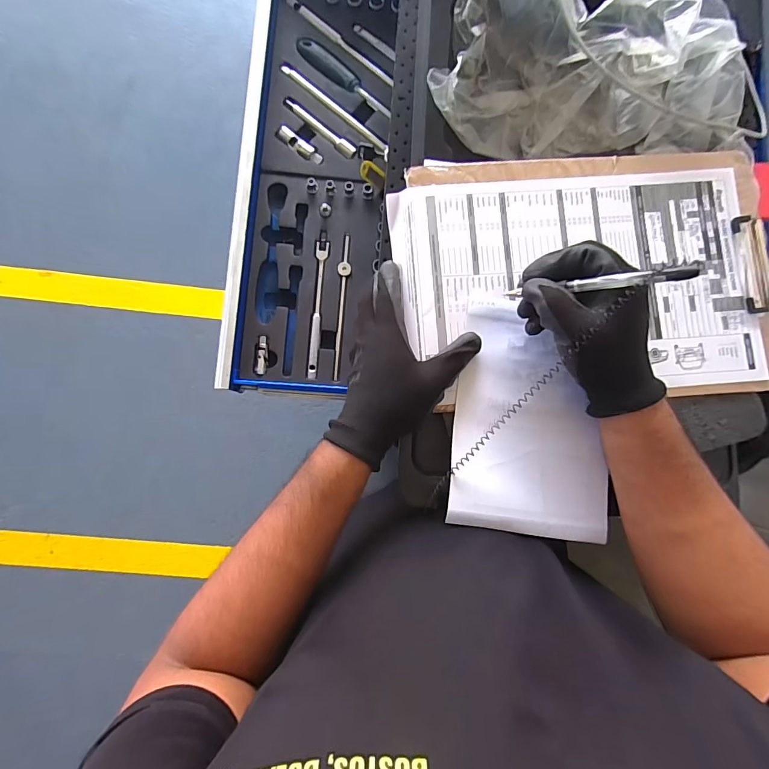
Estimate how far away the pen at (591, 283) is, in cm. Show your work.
Edges: (508, 297), (704, 269)
True size across the view ≈ 15.8 cm
Size in pixels = √((704 - 508)² + (297 - 269)²) = 198 px
Focal length ≈ 410 px
Depth = focal length · true size / size in pixels = 410 · 15.8 / 198 = 32.7 cm
